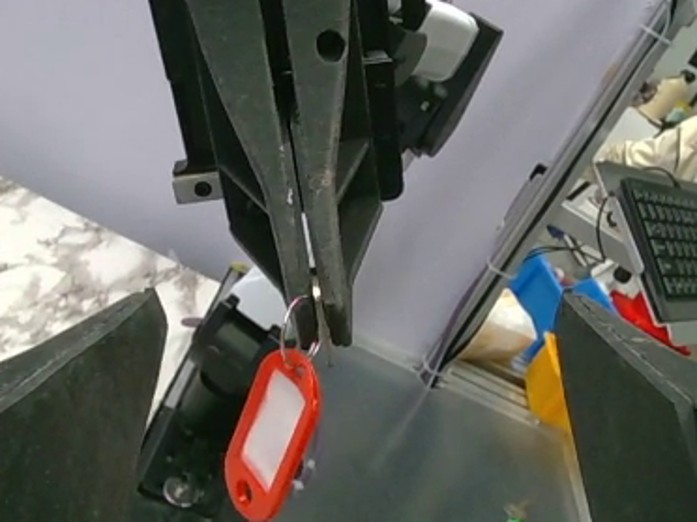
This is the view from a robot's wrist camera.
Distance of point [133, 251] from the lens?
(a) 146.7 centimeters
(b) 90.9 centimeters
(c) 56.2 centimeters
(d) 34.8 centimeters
(b) 90.9 centimeters
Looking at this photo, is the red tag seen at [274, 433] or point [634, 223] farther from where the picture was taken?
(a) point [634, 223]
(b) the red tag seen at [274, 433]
(a) point [634, 223]
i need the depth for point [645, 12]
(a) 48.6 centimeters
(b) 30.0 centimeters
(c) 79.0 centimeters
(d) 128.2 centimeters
(c) 79.0 centimeters
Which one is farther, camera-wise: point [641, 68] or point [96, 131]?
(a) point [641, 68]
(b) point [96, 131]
(b) point [96, 131]
